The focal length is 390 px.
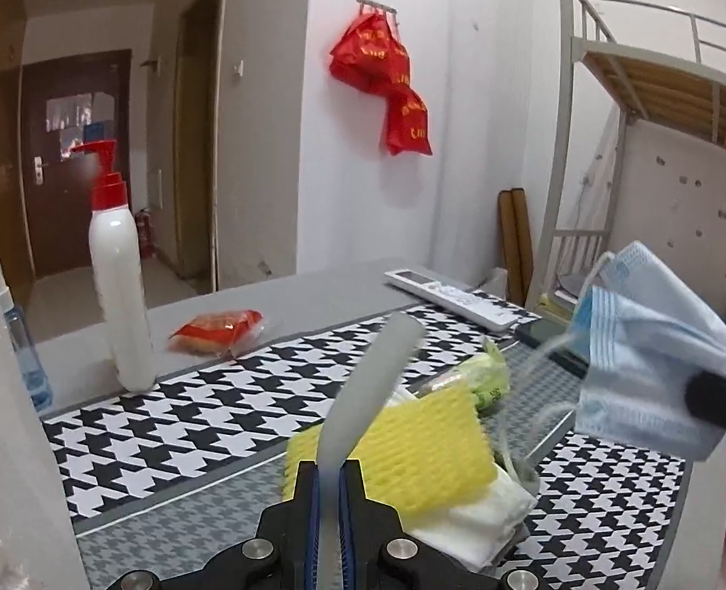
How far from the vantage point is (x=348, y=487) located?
9.8 centimetres

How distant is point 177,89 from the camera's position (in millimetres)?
2173

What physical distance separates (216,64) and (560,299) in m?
1.974

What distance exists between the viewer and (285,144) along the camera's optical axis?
136.9cm

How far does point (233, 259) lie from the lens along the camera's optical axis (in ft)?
6.258

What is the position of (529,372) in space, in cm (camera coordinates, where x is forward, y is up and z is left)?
(36.3, -7.1, -16.9)

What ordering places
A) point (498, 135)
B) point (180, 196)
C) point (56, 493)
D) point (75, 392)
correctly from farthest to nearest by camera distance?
point (180, 196)
point (498, 135)
point (75, 392)
point (56, 493)

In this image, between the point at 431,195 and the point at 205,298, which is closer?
the point at 205,298

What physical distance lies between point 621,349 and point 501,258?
2481 mm

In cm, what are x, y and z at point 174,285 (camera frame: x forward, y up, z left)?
(257.4, 11.1, 133.2)

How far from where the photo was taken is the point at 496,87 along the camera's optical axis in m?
1.894

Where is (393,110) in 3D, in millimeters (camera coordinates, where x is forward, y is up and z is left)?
(1459, 752, -133)

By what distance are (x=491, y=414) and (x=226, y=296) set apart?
0.339 metres

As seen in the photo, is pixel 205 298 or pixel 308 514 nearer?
pixel 308 514

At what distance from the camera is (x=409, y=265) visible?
669 millimetres

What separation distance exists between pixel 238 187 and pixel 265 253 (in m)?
0.389

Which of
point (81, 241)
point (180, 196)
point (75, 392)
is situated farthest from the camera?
point (81, 241)

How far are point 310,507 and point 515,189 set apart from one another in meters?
2.527

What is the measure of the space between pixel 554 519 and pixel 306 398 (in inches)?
7.92

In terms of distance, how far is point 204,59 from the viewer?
216.4 cm

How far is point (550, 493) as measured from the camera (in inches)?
8.46

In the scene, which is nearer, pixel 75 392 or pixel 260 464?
pixel 260 464

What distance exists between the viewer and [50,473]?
0.149m
